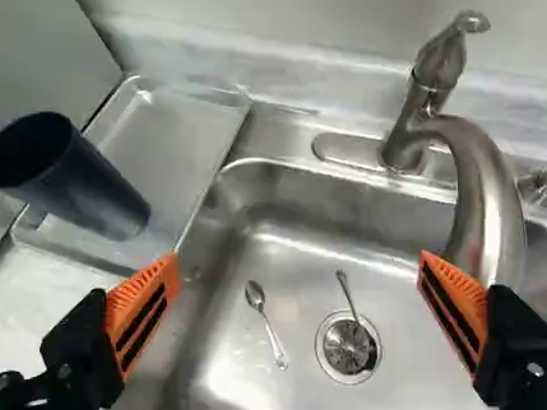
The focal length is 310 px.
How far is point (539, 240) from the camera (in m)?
0.420
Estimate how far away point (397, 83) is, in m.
0.438
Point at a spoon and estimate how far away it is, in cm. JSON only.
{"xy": [254, 293], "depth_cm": 57.0}
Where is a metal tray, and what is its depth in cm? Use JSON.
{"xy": [166, 133], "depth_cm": 50.8}
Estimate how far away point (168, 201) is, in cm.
44.4
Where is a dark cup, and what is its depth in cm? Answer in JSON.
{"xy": [38, 159], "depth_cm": 32.5}
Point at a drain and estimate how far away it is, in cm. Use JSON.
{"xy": [348, 346], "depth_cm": 52.8}
